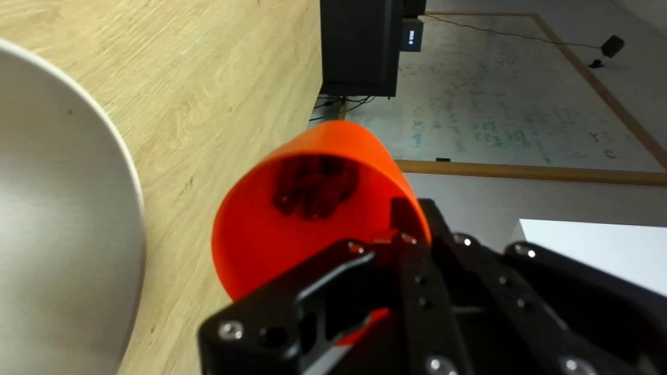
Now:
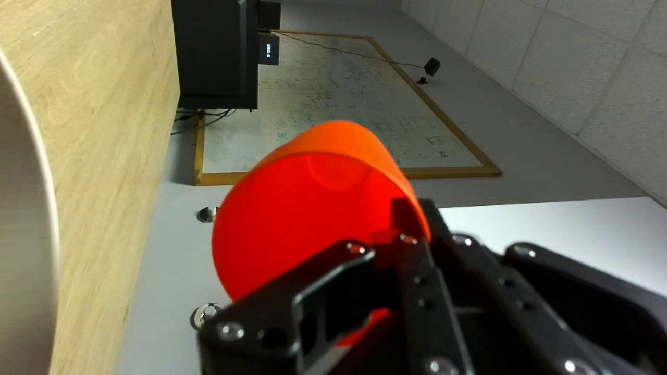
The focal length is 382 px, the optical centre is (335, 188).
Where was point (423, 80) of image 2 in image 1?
[597, 63]
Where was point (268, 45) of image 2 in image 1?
[411, 31]
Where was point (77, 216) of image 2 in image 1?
[208, 199]
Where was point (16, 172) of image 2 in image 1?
[112, 191]
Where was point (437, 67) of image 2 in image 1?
[619, 47]
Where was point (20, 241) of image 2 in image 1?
[114, 241]
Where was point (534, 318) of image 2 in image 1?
on the gripper
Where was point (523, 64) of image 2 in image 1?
out of view
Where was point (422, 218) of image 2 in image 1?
on the gripper
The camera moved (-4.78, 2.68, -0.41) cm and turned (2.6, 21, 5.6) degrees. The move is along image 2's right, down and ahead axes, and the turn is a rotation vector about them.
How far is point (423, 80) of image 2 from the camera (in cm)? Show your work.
Match in image 1: (597, 63)
Lens distortion: small
With the camera's turn undone = (597, 63) rotated by (-2.6, -21, -5.6) degrees = (415, 84)
Shift in x = 415 − 423 = -8 px, too small to triangulate
Estimated depth ≈ 223.1 cm
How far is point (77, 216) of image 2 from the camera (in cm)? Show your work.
Match in image 1: (208, 199)
Lens distortion: small
With the camera's turn undone = (208, 199) rotated by (-2.6, -21, -5.6) degrees = (24, 244)
Shift in x = 24 − 77 = -53 px
Pixels from centre = 24 − 335 = -311 px
Depth = (focal length × move right − pixels from centre × move ahead) / shift = (382 × (-4.78) − (-311) × (-0.41)) / (-53) = (-1825.96 − 127.51) / (-53) = -1953.47 / (-53) = 36.9 cm
